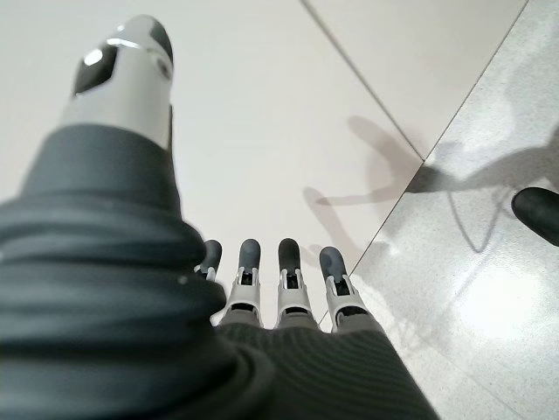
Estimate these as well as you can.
| pixel x=362, y=240 depth (from camera) | 547 millimeters |
| pixel x=410, y=339 depth (from camera) | 566 millimeters |
| pixel x=481, y=240 depth (from camera) | 499 millimeters |
| pixel x=279, y=66 depth (from camera) | 184 millimeters |
